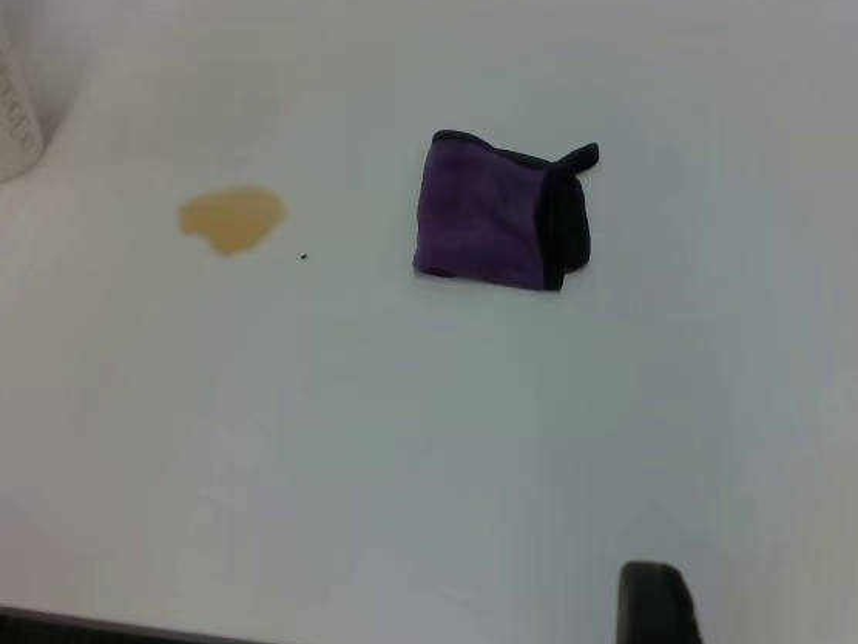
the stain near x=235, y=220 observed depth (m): 0.614
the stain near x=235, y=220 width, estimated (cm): 6.5
